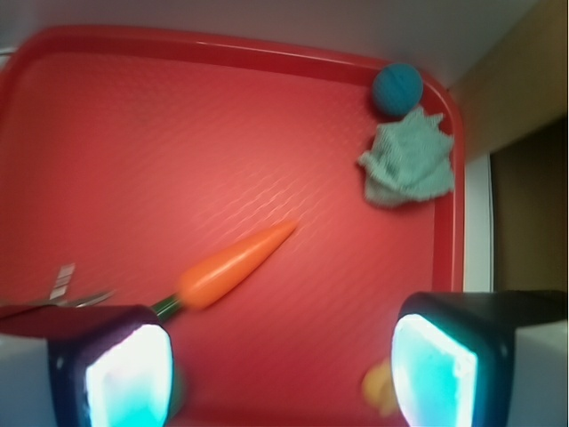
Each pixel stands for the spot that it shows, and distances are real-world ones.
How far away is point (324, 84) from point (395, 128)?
0.073 meters

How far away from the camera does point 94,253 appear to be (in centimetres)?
21.8

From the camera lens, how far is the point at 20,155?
22.7 cm

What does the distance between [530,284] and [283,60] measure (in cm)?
26.3

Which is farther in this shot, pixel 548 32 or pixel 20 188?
pixel 20 188

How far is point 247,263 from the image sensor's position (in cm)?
21.0

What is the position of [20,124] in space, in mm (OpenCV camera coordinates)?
(-214, -80, 231)

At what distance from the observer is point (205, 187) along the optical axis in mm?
231

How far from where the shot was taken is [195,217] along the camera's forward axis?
0.227m

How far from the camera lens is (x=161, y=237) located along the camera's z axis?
8.77 inches

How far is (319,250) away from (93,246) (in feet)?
0.569

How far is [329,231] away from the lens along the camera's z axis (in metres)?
0.231

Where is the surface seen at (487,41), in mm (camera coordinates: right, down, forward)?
(169, -137, 207)

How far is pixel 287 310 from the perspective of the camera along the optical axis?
8.66 inches

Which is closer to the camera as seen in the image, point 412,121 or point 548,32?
point 548,32

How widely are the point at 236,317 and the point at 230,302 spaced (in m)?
0.012

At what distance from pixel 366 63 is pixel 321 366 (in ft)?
0.812

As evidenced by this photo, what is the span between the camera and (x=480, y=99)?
21.7cm

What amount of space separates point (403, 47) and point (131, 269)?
280 millimetres

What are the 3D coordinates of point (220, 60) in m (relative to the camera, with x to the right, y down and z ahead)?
(-0.042, -0.135, 0.246)
